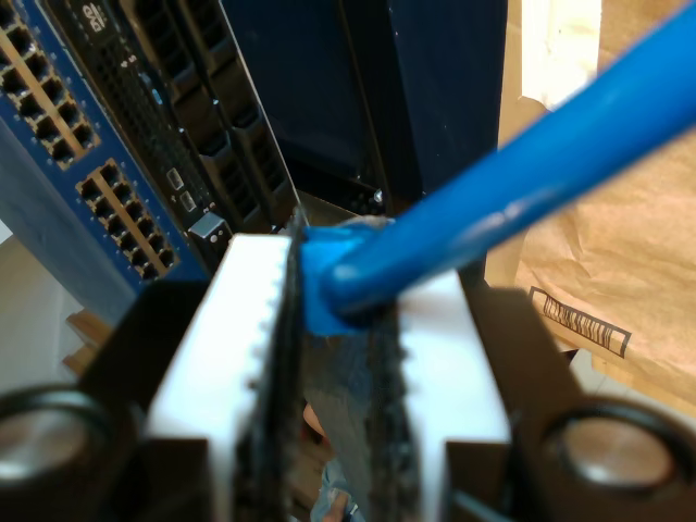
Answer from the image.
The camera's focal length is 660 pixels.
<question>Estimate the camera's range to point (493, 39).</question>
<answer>0.459 metres, roughly.</answer>
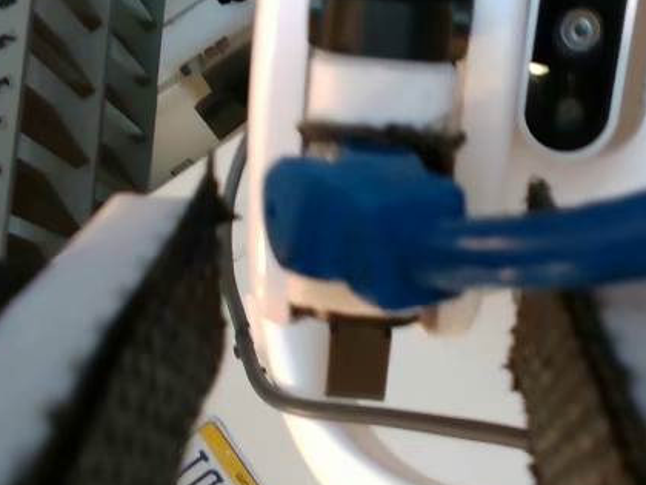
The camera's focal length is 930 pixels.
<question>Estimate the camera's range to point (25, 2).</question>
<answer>3.454 metres, roughly.</answer>
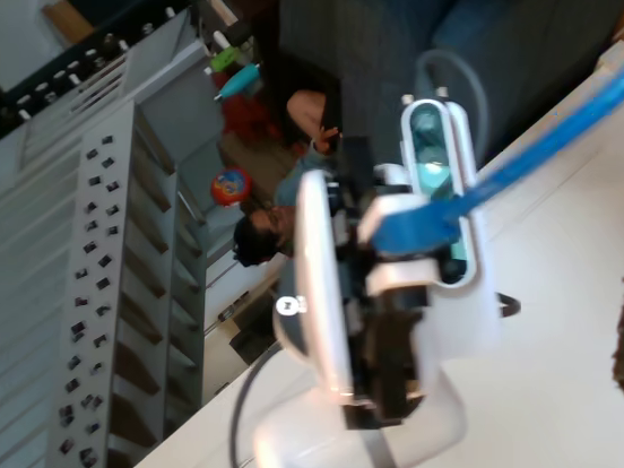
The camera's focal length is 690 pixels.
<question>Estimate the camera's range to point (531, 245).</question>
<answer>1.763 metres, roughly.</answer>
